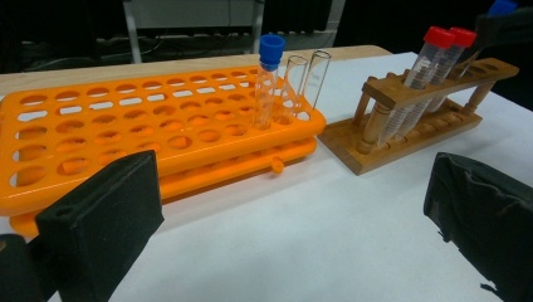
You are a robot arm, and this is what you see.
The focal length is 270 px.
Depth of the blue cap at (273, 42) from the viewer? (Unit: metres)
around 0.182 metres
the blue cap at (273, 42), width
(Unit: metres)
around 0.015 metres
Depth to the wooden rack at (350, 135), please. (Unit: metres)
around 0.297 metres
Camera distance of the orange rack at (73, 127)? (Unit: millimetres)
around 207 millimetres
